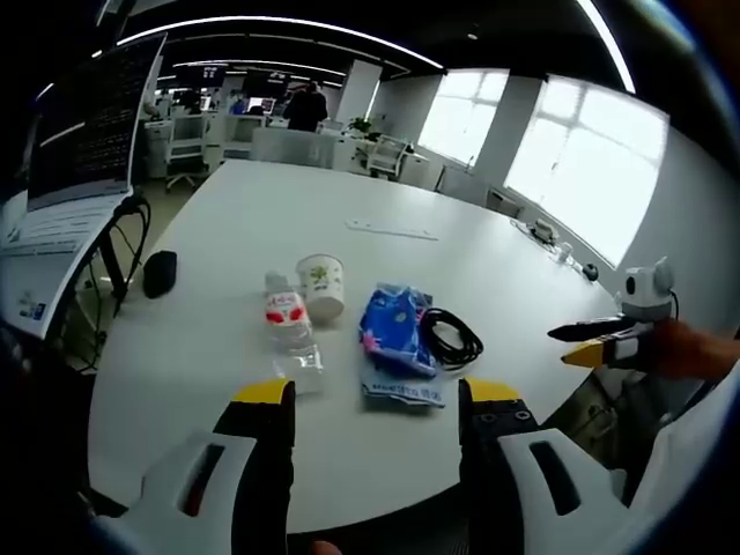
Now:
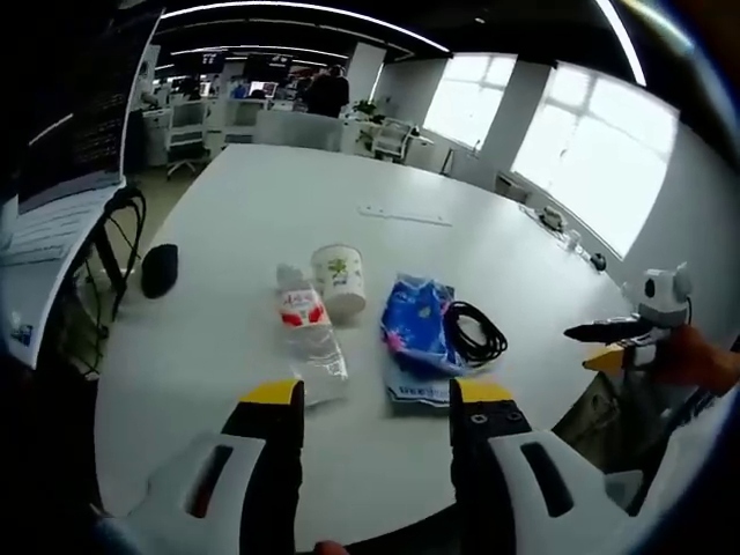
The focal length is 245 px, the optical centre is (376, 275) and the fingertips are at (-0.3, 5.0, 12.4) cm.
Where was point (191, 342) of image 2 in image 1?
[186, 338]
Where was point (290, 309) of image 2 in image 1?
[274, 308]
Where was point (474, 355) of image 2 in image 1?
[450, 359]
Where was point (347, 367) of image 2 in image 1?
[322, 361]
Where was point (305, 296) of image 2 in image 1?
[288, 298]
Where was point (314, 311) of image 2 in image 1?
[295, 310]
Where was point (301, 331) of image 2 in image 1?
[283, 329]
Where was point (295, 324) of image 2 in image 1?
[277, 321]
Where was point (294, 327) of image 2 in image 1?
[276, 325]
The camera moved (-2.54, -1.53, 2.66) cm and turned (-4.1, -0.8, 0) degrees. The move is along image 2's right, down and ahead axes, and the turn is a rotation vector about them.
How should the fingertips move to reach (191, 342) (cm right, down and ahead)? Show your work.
Same point in image 1: (186, 338)
Lens distortion: large, but it has little effect on this depth
Without the rotation = (186, 338) rotated by (4.1, 0.8, 0) degrees = (194, 319)
Parallax in y = 319 - 342 = -23 px
Pixels from centre = 319 - 275 = 44 px
Depth = (focal length × move down - pixels from centre × move ahead) / parallax = (245 × (-1.53) - 44 × 2.66) / (-23) = (-374.85 - 117.04) / (-23) = -491.89 / (-23) = 21.4 cm
Right of the camera ≈ -21.4 cm
Down from the camera ≈ 7.7 cm
From the fingertips = (right, down, depth) - fingertips = (-21.4, 7.7, 21.4) - (-0.3, 5.0, 12.4) = (-21.1, 2.7, 9.0) cm
Between the fingers? no
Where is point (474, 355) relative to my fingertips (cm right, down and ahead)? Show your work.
Same point in image 1: (450, 359)
Lens distortion: too large to triangulate
Depth by eye ≈ 30.6 cm
Right of the camera ≈ 13.5 cm
Down from the camera ≈ 11.0 cm
From the fingertips = (right, down, depth) - fingertips = (13.5, 11.0, 30.6) - (-0.3, 5.0, 12.4) = (13.8, 6.0, 18.2) cm
Between the fingers? no
